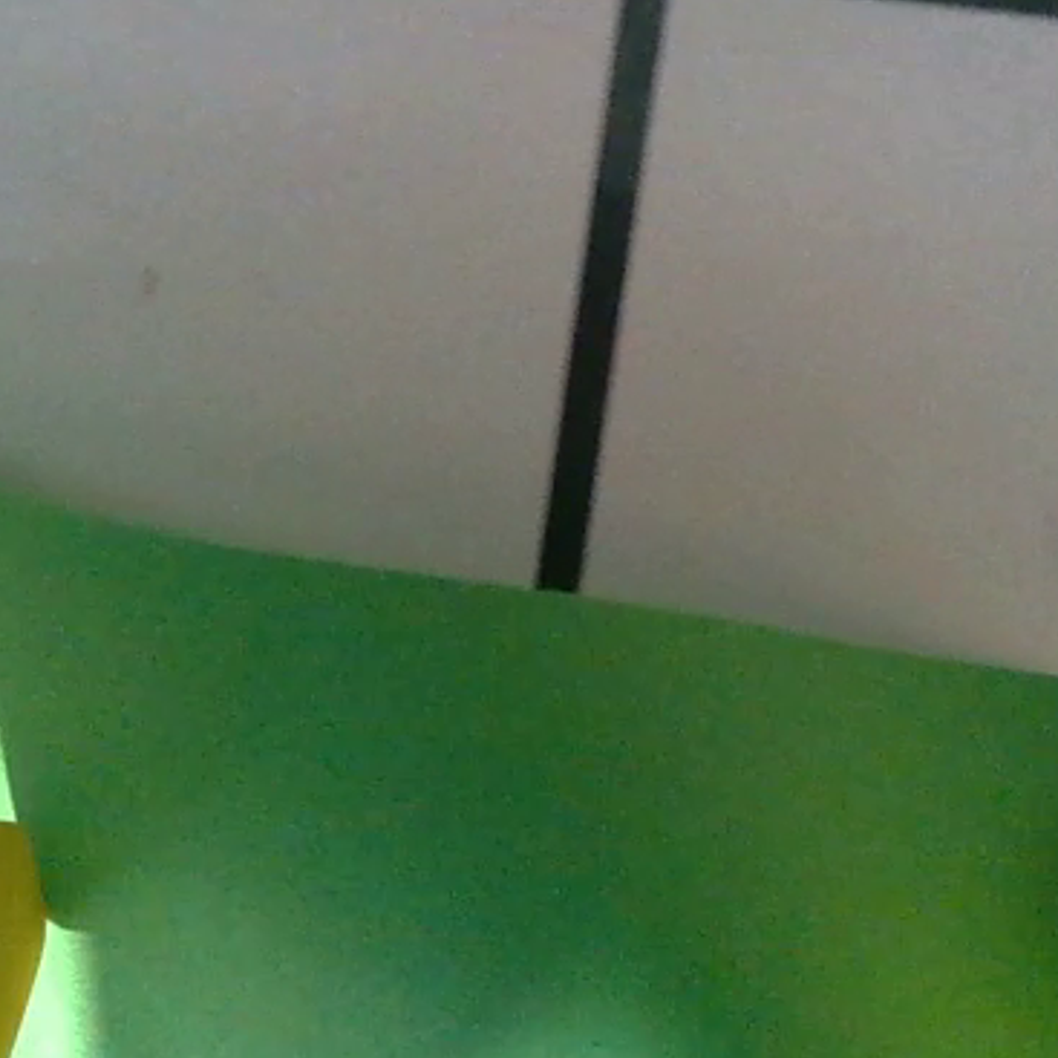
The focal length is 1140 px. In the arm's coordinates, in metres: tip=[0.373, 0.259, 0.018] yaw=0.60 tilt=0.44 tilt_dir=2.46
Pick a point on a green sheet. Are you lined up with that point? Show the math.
Green sheet: at (410, 851)
Going straight down, the gripper lands at: (578, 853)
Error right in the picture ≈ -0.014 m
Error up in the picture ≈ 0.000 m
Picture right, in the arm's axes = (cos(yaw), sin(yaw)) = (cos(0.60), sin(0.60)) = (0.825, 0.565)
Picture up, in the arm's axes = (-sin(yaw), cos(yaw)) = (-0.565, 0.825)
Move = error right × picture right + error up × picture up = -0.014 × (0.825, 0.565) + 0.000 × (-0.565, 0.825) = (-0.012, -0.008) m
New position = tip + move = (0.373, 0.259) + (-0.012, -0.008) = (0.361, 0.251) m
Distance to move = √((-0.012)² + (-0.008)²) = 0.014 m
Lined up (within 0.02 m)? 0.014 < 0.02, so yes
